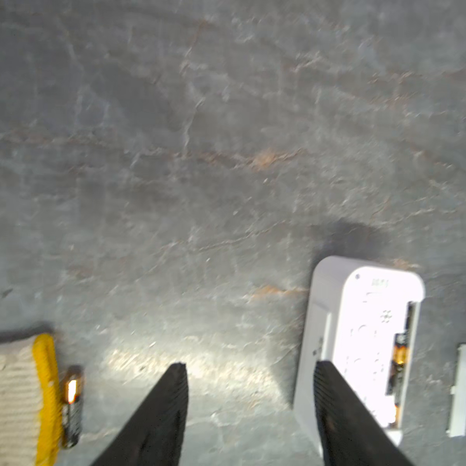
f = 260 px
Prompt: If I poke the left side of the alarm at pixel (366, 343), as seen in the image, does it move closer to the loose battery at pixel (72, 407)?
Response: no

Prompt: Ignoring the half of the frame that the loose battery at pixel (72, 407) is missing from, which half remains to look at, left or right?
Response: left

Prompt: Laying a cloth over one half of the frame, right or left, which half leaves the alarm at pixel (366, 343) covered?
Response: right

